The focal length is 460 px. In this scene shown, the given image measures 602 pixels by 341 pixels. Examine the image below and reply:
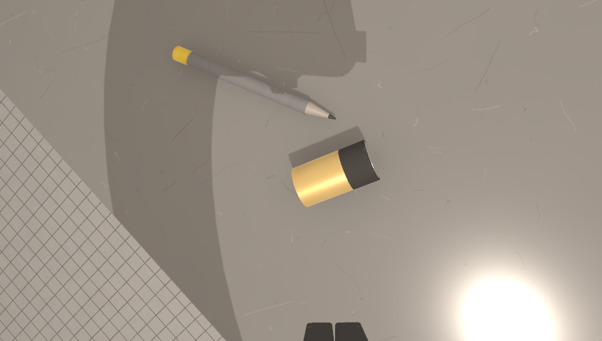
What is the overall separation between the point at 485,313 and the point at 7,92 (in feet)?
1.53

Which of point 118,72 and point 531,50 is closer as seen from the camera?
point 531,50

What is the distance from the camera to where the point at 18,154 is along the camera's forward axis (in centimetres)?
116.2

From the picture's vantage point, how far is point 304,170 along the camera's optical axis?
351mm

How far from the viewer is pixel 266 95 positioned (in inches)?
14.52

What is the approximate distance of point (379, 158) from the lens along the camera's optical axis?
1.200ft

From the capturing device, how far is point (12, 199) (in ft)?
3.87

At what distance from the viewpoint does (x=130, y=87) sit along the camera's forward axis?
0.41m

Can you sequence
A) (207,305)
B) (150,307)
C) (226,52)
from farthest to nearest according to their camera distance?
(150,307), (207,305), (226,52)

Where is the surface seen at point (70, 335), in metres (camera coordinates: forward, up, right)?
(1.183, -0.426, -0.595)

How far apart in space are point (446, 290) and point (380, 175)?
0.10 m

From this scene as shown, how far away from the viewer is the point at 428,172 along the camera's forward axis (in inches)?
14.13

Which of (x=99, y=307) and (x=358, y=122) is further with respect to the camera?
(x=99, y=307)

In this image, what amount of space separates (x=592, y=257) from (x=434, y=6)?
221mm

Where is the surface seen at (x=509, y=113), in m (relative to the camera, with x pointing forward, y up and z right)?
(0.342, 0.043, 0.156)

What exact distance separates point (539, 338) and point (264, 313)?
22.1 centimetres

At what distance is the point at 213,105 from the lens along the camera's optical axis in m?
0.39
